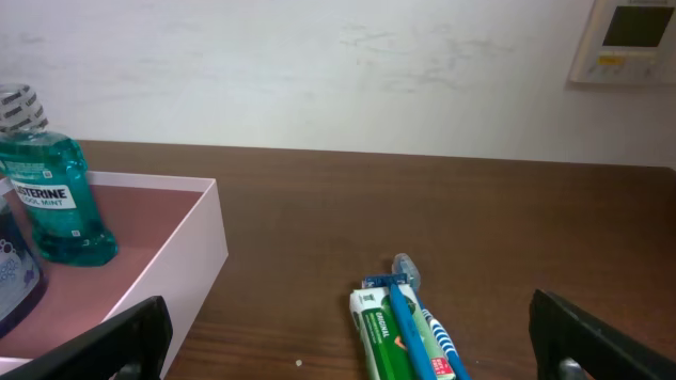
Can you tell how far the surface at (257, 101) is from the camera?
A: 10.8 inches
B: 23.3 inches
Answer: B
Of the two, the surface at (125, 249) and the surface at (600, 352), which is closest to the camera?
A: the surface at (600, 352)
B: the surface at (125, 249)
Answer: A
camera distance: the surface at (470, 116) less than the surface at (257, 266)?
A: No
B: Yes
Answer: A
